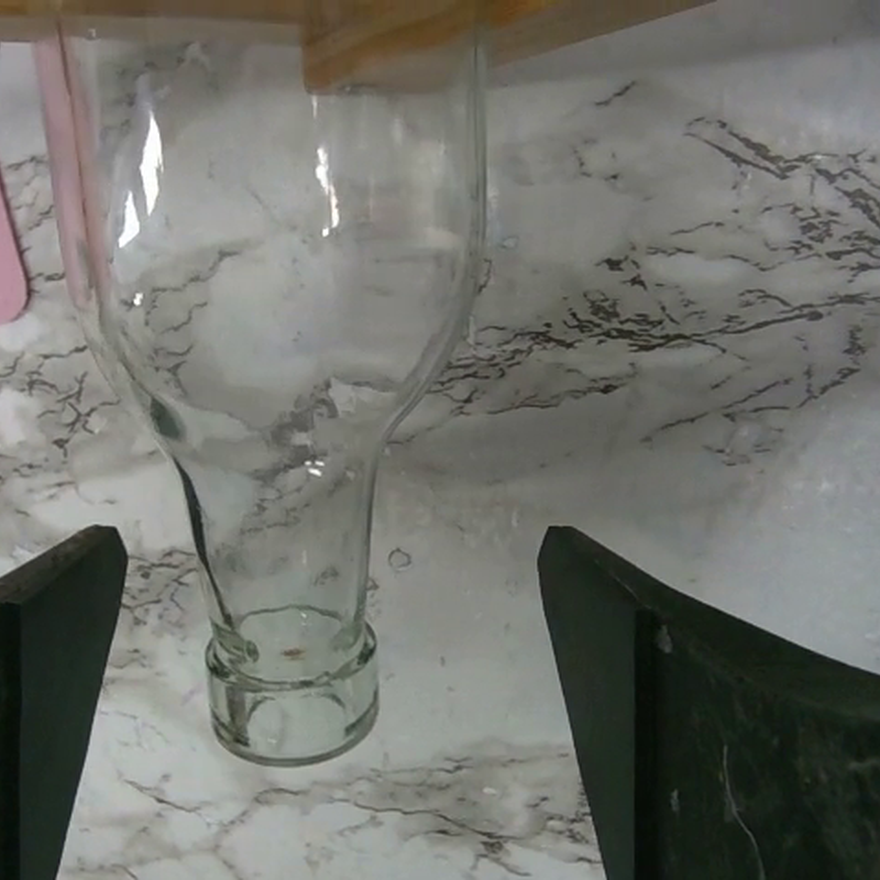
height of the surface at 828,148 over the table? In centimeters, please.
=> Approximately 0.0 centimetres
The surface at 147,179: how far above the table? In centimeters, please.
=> Approximately 1.6 centimetres
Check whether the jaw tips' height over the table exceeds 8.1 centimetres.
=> No
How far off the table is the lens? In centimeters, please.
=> Approximately 17.6 centimetres
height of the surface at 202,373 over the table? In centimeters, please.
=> Approximately 1.7 centimetres
